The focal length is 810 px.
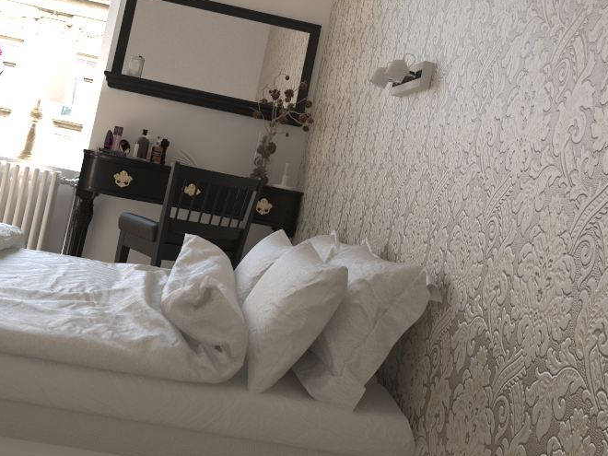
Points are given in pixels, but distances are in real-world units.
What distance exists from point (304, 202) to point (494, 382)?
103 inches

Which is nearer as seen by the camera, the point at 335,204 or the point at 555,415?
the point at 555,415

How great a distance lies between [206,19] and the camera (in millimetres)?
4290

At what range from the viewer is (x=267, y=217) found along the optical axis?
4.01m

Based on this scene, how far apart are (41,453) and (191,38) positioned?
303cm

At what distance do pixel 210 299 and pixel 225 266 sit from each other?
0.82 meters

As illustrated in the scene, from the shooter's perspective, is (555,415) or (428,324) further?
(428,324)

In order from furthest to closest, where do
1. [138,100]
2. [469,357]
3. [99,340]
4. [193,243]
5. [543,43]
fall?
[138,100] > [193,243] > [99,340] > [469,357] > [543,43]

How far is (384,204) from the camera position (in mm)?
2426

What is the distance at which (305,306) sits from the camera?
5.82 feet

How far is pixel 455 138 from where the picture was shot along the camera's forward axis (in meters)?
1.87

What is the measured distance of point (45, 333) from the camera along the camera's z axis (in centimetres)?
169

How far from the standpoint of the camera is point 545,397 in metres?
1.26

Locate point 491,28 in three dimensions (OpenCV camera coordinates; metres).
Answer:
(0.41, -0.44, 1.76)

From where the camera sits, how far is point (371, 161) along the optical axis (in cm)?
270

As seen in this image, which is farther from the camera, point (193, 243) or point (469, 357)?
point (193, 243)

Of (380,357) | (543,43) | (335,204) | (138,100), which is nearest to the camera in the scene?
(543,43)

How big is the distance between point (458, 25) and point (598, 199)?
0.94m

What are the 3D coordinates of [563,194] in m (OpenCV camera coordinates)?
(0.41, -0.05, 1.30)

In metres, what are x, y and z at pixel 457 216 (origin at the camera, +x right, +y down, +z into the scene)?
(0.33, -0.03, 1.78)

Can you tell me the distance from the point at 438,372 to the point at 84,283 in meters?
1.09

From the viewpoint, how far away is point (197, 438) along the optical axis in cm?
173

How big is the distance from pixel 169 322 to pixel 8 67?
10.2 feet
